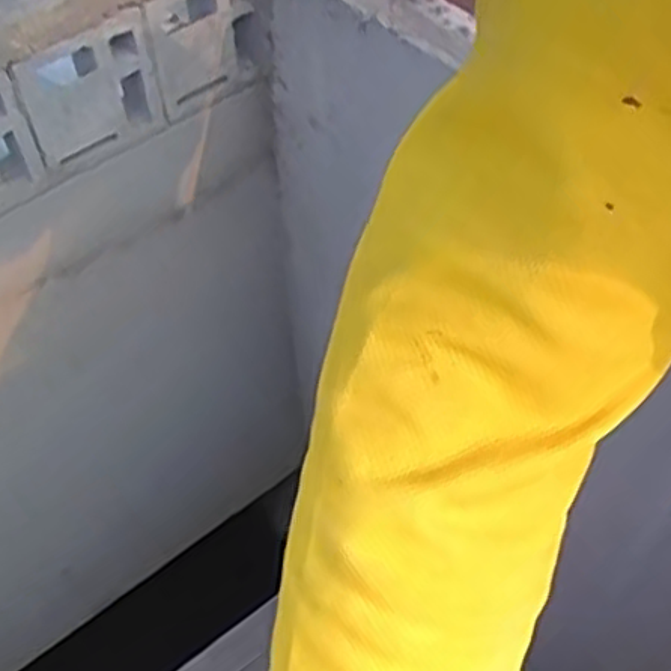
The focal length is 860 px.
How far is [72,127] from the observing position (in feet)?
4.140

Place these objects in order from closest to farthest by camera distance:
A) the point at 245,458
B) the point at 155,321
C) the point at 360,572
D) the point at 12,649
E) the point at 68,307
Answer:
1. the point at 360,572
2. the point at 68,307
3. the point at 155,321
4. the point at 12,649
5. the point at 245,458

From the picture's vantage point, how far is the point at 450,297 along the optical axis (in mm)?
225

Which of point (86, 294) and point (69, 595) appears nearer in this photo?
point (86, 294)

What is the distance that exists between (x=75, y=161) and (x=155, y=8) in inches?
9.71

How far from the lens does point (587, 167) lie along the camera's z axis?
204 mm

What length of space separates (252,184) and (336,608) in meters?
1.459

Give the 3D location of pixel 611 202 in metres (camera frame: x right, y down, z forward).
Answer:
(0.064, -0.031, 0.206)

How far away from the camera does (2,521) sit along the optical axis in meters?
1.704

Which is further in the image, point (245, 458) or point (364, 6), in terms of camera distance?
point (245, 458)

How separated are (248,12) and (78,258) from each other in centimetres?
46.6

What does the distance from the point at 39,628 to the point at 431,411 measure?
1943 mm

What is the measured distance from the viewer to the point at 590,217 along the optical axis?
20.6 cm

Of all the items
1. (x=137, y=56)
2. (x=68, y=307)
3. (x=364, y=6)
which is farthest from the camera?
(x=68, y=307)

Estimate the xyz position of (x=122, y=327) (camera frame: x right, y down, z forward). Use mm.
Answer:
(-398, -14, 1607)

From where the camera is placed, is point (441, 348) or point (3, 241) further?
point (3, 241)

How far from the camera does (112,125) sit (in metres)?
1.306

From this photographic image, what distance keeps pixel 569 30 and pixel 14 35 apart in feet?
3.588

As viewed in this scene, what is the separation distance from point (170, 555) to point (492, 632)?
6.481 feet

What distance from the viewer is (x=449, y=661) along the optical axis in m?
0.232

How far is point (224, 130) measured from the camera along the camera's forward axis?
1442 mm

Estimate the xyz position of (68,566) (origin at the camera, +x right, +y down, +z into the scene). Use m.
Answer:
(-0.600, 0.519, 1.894)

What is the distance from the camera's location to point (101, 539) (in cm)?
192.3
